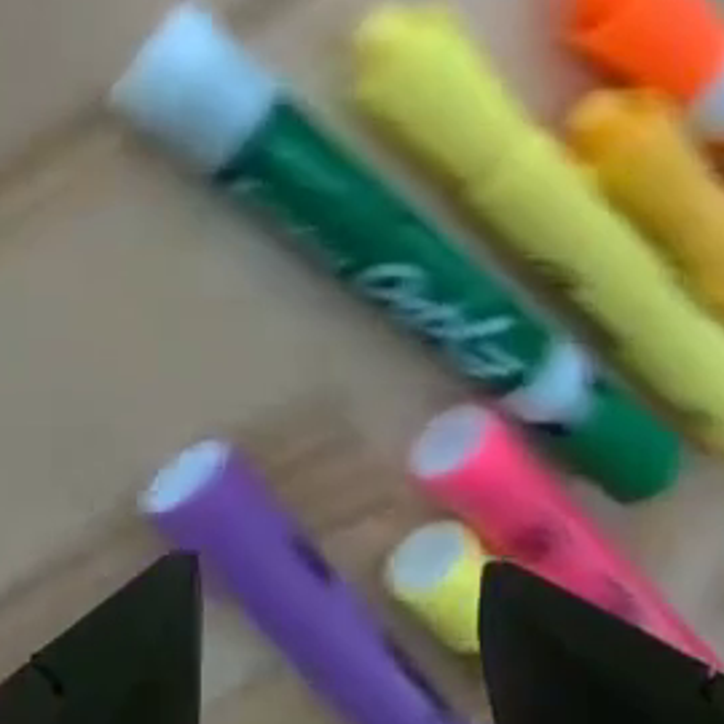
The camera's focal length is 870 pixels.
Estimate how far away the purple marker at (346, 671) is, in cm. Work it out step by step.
Actual size ~ 1.7 cm
Endpoints: (321, 696), (387, 632)
Apparent size = sqrt((387 - 321)**2 + (696 - 632)**2) = 92 px
Distance = focal length * actual size / apparent size = 870 * 1.7 / 92 = 16.1 cm
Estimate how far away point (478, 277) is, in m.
0.146
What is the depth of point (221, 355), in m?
0.150
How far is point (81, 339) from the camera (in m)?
0.143
